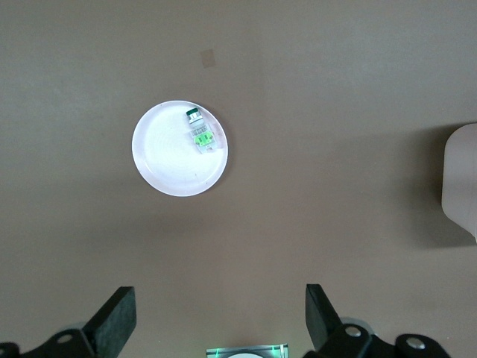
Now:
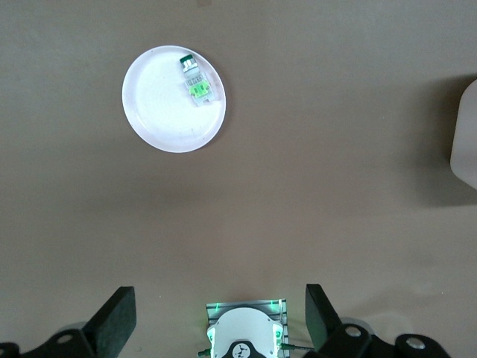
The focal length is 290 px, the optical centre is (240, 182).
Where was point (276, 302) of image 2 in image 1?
[278, 347]
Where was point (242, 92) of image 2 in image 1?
[243, 141]
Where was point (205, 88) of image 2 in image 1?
[209, 137]
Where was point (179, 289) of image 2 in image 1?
[180, 333]
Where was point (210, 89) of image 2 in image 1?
[213, 139]
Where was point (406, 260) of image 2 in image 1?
[408, 303]
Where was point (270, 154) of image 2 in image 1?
[269, 198]
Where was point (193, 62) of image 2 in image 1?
[198, 114]
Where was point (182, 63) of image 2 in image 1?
[189, 115]
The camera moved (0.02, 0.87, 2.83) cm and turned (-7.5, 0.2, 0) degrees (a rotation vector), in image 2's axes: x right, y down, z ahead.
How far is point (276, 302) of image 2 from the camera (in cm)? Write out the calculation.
Match in image 1: (278, 347)
Lens distortion: small
Corrected for the turn = (278, 347) rotated by (7.5, -0.2, 0) degrees = (275, 300)
Shift in y = 300 - 302 = -2 px, too small to triangulate
Estimated depth ~ 70.0 cm
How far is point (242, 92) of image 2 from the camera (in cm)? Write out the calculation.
Match in image 1: (243, 141)
Lens distortion: small
Corrected for the turn = (243, 141) rotated by (7.5, -0.2, 0) degrees = (242, 101)
Shift in y = 101 - 92 = 9 px, too small to triangulate
Estimated depth ~ 52.4 cm
